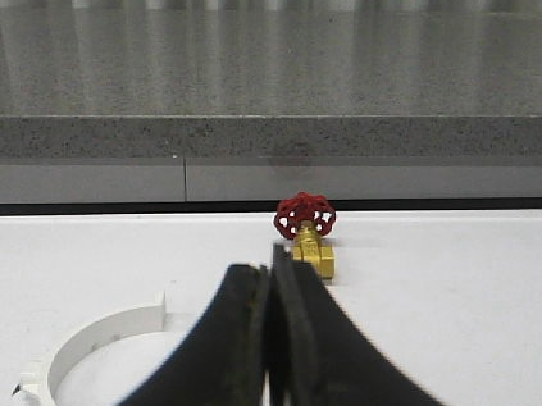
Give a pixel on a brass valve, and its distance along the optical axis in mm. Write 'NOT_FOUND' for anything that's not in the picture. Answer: 305,235, 507 mm
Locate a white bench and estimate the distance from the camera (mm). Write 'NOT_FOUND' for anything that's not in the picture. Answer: 524,315, 453 mm
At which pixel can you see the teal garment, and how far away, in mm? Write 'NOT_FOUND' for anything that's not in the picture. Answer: NOT_FOUND
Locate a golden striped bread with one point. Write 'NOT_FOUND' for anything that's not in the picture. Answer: NOT_FOUND
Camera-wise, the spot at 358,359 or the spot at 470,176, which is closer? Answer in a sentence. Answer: Between the spot at 358,359 and the spot at 470,176, the one closer to the camera is the spot at 358,359.
